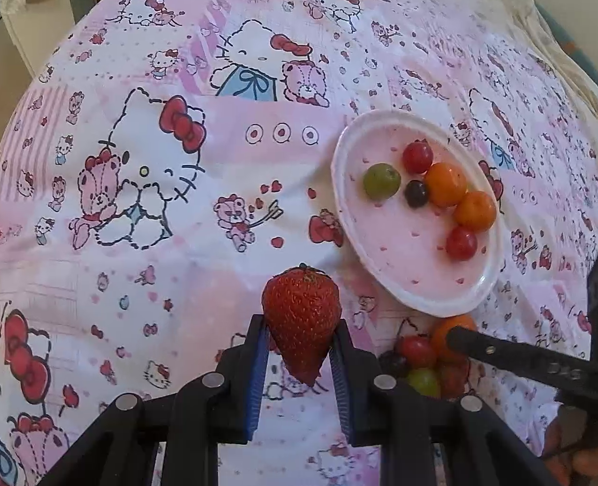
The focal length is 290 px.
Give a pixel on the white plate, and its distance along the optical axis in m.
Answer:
(345,214), 0.205 m

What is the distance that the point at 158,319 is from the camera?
0.155 metres

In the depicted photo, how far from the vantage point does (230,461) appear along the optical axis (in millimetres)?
146

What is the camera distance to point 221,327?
0.165 meters

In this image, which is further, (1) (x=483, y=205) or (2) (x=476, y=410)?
(1) (x=483, y=205)

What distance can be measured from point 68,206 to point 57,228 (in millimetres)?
22

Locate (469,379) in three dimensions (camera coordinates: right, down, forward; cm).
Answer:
(15.4, 12.1, 20.7)

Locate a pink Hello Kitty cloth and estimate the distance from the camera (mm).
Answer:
(145, 214), 181 mm

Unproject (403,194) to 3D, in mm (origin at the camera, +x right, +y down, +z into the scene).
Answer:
(97, -46, 256)

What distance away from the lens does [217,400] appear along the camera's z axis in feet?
0.230

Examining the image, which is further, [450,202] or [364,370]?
[450,202]

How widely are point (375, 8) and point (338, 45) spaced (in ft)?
0.575

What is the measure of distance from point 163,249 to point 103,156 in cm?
9.2

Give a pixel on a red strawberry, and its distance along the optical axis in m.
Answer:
(302, 318), 0.101 m

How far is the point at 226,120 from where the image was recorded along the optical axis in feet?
0.696

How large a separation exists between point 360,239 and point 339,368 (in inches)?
5.41

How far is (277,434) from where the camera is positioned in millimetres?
159

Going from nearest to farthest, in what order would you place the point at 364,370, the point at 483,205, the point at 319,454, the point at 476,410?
the point at 476,410 → the point at 364,370 → the point at 319,454 → the point at 483,205

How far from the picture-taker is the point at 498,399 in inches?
7.96

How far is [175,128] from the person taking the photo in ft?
0.638
